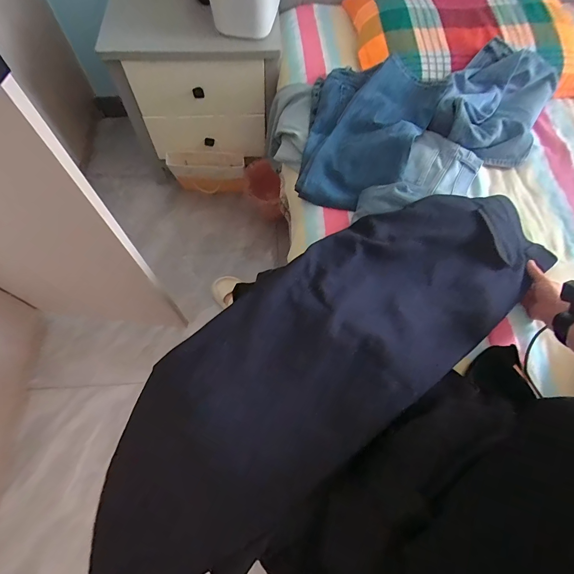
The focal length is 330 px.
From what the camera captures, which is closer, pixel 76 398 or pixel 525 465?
pixel 525 465

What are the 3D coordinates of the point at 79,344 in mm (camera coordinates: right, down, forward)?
(-609, 168, 979)

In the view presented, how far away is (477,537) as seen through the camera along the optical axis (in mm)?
313

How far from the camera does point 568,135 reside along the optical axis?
0.88m

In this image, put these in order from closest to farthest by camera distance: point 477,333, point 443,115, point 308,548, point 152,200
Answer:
point 308,548 → point 477,333 → point 443,115 → point 152,200

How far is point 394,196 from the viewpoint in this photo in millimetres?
654

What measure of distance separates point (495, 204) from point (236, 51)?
74.8 centimetres

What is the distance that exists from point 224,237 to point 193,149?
1.064 feet

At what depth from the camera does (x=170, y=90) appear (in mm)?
953

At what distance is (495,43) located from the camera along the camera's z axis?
2.905ft

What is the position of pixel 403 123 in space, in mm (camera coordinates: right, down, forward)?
(268, -376, 765)

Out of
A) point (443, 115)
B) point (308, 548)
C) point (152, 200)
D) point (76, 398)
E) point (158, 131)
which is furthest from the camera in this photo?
point (152, 200)

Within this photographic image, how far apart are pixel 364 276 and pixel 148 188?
1.07 meters

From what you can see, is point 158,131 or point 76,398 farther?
point 158,131

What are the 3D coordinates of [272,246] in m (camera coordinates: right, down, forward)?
(-0.051, -0.145, 1.198)

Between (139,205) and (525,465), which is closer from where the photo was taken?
(525,465)

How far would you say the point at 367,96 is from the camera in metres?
0.84

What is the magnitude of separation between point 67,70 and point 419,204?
1.32 meters

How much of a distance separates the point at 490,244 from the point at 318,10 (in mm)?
914

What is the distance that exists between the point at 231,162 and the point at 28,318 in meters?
0.77

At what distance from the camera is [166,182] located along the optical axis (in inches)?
50.54

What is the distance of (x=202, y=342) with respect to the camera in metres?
0.49

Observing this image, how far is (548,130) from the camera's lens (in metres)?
0.88
